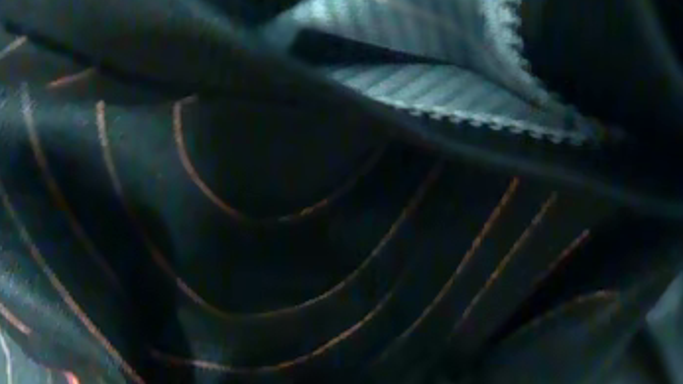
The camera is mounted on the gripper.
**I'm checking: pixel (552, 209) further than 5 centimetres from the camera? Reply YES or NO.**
YES

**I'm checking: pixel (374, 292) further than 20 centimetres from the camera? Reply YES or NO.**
NO

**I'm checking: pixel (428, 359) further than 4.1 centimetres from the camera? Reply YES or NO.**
YES

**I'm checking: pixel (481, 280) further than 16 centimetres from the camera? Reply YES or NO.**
NO

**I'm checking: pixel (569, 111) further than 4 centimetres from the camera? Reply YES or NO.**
YES

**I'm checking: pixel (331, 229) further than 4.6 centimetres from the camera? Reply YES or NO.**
YES

